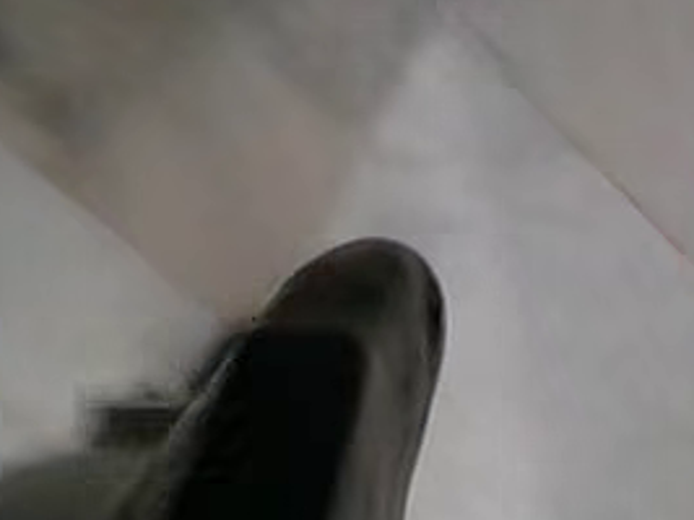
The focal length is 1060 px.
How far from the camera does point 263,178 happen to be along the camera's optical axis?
0.638m

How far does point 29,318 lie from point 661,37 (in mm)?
411

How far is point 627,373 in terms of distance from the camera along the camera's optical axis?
0.640 metres

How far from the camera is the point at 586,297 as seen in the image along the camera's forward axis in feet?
2.090

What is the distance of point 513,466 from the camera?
64.8cm

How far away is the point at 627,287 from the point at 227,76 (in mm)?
273

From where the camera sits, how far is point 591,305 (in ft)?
2.091

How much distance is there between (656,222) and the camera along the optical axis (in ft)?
2.071

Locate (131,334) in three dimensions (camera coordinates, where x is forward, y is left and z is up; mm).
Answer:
(648, 123, -43)

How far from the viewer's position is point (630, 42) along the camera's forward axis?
2.044 ft

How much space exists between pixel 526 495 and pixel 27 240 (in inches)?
13.10

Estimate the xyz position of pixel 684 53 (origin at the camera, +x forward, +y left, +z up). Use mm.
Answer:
(622, -208, 126)

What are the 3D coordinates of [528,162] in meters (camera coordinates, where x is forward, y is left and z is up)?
(0.631, -0.111, 0.058)

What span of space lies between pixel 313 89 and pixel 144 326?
17.1 cm

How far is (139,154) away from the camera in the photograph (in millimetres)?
640

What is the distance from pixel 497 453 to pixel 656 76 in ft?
0.822

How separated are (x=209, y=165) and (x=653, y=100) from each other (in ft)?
0.888

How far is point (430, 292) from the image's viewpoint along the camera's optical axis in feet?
0.339
